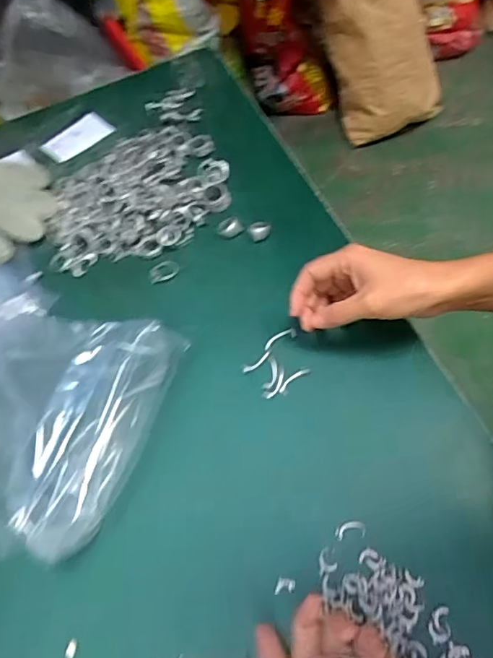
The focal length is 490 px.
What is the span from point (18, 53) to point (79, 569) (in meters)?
1.373

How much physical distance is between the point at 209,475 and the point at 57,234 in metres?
0.316

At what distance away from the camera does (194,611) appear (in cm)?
36.2

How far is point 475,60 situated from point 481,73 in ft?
0.257

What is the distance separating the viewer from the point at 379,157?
5.185ft

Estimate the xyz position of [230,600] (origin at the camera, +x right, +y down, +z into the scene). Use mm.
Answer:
(-7, 200, 367)

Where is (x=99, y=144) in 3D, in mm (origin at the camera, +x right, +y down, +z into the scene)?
(-172, -227, 625)

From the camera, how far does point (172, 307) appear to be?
0.489m

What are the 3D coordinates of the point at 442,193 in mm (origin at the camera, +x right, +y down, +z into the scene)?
(615, -419, 1424)

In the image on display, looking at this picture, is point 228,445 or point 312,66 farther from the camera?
point 312,66

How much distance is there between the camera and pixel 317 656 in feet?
0.919

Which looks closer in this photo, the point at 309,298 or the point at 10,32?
the point at 309,298

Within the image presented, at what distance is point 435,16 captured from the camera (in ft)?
5.446

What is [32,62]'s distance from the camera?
54.39 inches

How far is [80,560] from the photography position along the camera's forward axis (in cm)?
38.3

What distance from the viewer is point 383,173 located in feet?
5.003

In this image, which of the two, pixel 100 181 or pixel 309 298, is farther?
pixel 100 181

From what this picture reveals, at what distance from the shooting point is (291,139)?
1587mm

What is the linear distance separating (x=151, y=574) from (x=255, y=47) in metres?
1.588

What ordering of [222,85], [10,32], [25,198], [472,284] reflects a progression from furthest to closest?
[10,32]
[222,85]
[25,198]
[472,284]

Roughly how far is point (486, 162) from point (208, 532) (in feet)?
4.983

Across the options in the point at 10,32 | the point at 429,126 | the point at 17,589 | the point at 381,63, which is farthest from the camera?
the point at 429,126

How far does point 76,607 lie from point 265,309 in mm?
275
